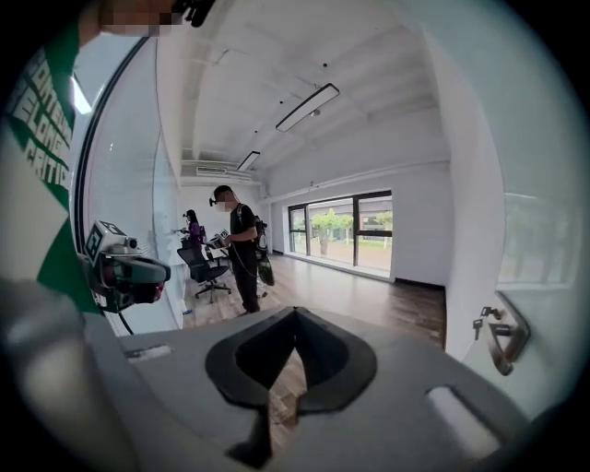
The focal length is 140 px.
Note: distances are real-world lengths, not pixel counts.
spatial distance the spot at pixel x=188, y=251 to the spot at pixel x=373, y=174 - 3.69 metres.
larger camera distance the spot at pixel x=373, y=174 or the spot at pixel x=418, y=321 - The spot at pixel x=373, y=174.
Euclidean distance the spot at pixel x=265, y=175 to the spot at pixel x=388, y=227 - 5.08 metres.
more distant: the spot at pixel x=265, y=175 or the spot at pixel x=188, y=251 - The spot at pixel x=265, y=175.
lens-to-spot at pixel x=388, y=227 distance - 2.52 metres.
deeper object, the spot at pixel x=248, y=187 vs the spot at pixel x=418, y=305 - The spot at pixel x=248, y=187.
